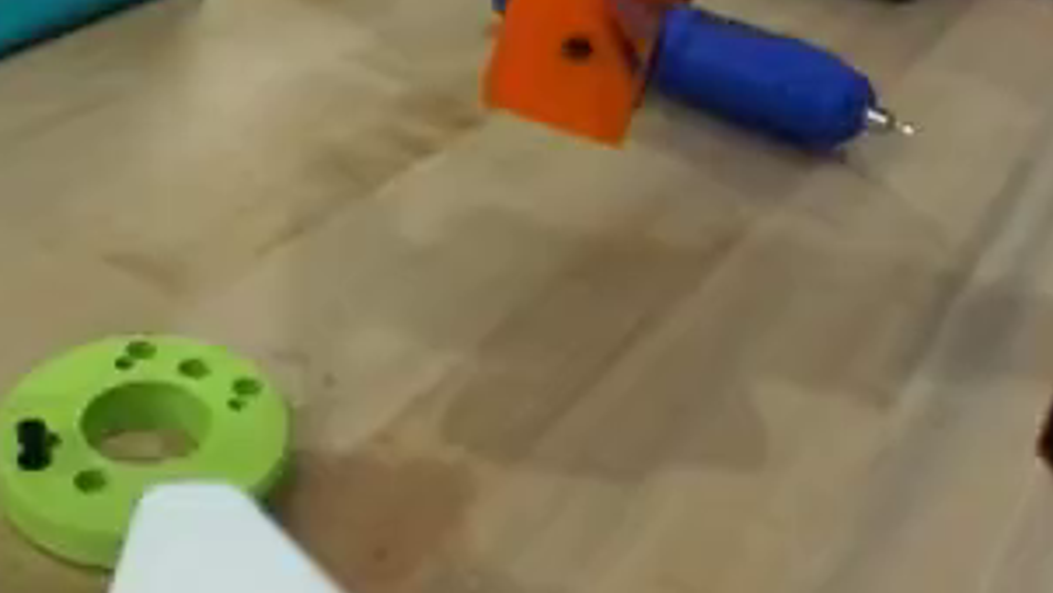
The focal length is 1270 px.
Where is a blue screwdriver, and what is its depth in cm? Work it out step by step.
Position in the image: (751, 74)
Endpoints: (763, 135), (795, 39)
Span in the image = √((795 − 763)² + (135 − 39)²) = 101 px
Physical span ≈ 4.9 cm
Distance = focal length × physical span / span in the image = 1270 × 4.9 / 101 = 61.6 cm
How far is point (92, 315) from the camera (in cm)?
45.5
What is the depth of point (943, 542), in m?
0.42
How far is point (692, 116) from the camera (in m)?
0.64
